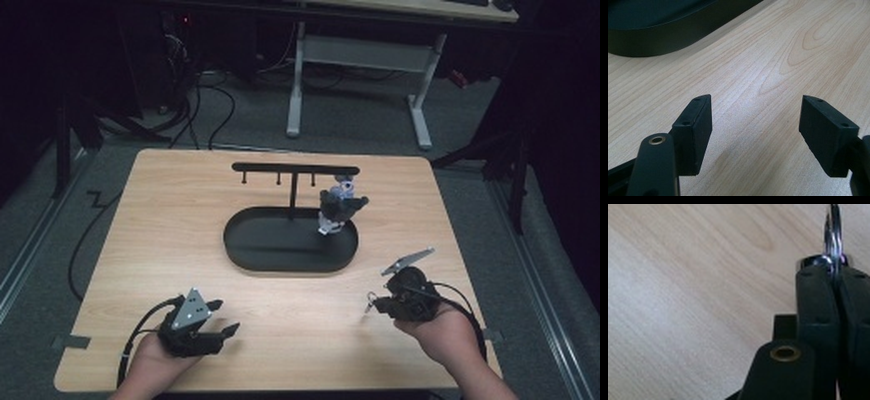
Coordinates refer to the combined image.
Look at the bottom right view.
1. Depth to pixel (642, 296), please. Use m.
0.191 metres
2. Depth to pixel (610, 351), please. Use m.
0.192 metres
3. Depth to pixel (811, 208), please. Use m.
0.174 metres
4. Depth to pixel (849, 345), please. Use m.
0.078 metres
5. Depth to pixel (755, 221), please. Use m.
0.180 metres
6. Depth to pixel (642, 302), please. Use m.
0.191 metres
